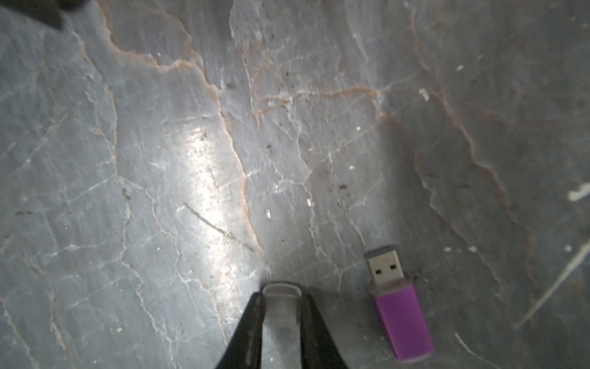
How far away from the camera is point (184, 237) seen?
9.6 cm

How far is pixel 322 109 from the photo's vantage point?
8.2cm

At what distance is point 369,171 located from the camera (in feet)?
0.277

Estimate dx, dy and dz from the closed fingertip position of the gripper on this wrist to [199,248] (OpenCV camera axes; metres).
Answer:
(-0.040, -0.023, 0.001)

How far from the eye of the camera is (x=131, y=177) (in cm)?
9.4

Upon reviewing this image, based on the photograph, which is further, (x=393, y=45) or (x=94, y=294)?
(x=94, y=294)

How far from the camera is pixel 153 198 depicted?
0.095 metres

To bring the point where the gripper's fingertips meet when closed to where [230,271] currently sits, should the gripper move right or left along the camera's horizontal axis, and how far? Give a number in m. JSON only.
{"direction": "left", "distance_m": 0.026}

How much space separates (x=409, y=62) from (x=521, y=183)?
62 mm

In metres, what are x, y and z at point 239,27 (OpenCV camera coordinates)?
(-0.017, -0.057, 0.081)

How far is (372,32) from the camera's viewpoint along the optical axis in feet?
0.252

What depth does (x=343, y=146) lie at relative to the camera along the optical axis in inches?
3.30

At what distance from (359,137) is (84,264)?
0.142 meters

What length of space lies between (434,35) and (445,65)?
0.011 meters

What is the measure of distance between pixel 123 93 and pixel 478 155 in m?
0.147

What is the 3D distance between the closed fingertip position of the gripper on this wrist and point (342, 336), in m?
0.031

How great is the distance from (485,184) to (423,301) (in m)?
0.052

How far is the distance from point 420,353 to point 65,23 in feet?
0.648

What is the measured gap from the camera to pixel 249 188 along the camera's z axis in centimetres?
9.0

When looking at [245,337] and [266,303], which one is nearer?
[245,337]

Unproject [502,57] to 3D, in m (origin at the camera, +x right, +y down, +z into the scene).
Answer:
(0.079, -0.043, 0.075)

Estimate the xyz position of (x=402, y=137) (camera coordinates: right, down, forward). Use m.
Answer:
(0.047, -0.017, 0.081)

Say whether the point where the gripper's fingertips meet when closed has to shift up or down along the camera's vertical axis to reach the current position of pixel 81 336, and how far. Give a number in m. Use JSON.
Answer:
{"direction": "down", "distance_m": 0.025}

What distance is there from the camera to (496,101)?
7.7 cm
